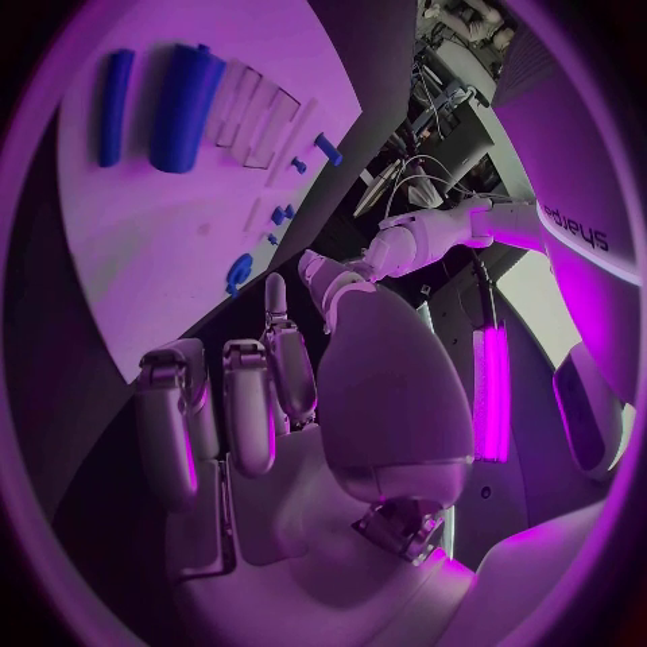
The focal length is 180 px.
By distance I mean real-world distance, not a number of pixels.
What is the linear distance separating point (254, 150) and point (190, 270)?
0.472 ft

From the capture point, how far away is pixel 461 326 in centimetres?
213.7

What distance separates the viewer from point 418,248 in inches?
14.69

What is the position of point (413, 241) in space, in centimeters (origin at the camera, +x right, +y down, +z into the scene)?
(21.2, -14.7, 36.2)

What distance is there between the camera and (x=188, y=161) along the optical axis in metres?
0.075

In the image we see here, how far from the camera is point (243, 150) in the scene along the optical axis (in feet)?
0.408

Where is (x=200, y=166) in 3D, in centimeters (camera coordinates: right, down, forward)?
(-9.9, -10.6, 11.2)

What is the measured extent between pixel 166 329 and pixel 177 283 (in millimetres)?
86

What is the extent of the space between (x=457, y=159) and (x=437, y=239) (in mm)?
1184

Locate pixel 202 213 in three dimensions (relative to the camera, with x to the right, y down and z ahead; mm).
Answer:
(-120, -92, 154)

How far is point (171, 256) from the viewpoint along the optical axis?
0.493ft

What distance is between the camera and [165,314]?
0.201m

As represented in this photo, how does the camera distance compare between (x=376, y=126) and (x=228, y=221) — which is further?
(x=376, y=126)

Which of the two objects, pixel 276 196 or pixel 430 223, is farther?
pixel 430 223

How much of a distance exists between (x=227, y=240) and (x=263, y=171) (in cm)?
9.3

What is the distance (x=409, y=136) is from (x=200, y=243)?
2.735 feet

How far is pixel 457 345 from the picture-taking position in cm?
206.6

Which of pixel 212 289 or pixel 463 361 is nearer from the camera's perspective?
pixel 212 289

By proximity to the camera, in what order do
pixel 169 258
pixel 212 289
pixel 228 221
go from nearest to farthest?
pixel 169 258, pixel 228 221, pixel 212 289

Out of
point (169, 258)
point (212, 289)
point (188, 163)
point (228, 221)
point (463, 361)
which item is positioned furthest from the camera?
point (463, 361)

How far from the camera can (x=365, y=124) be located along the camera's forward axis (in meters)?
0.293

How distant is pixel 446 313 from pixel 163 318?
3279 mm

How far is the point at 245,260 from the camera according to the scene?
31.7cm
